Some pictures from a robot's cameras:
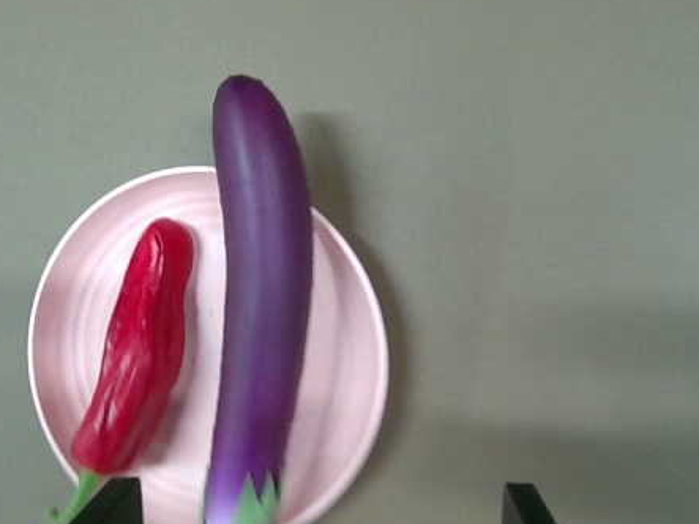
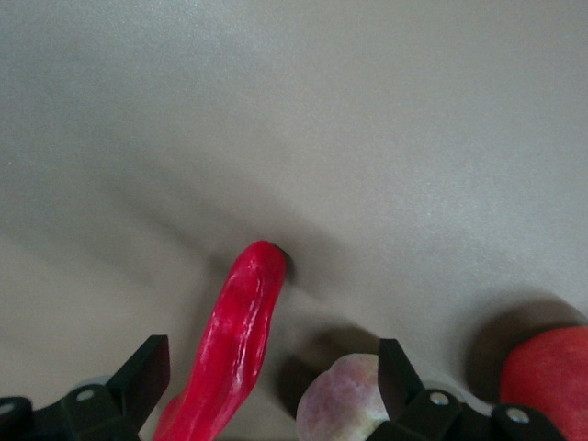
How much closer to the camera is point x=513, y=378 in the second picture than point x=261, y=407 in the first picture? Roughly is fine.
0.07 m
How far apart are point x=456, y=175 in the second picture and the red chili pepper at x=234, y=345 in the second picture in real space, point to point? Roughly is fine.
0.14 m
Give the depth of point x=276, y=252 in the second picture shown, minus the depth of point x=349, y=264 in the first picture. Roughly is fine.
-0.11 m
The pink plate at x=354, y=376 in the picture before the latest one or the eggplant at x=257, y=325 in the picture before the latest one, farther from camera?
the pink plate
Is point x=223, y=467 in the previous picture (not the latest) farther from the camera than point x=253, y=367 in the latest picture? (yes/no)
yes
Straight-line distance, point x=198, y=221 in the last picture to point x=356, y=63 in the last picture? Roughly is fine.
0.12 m
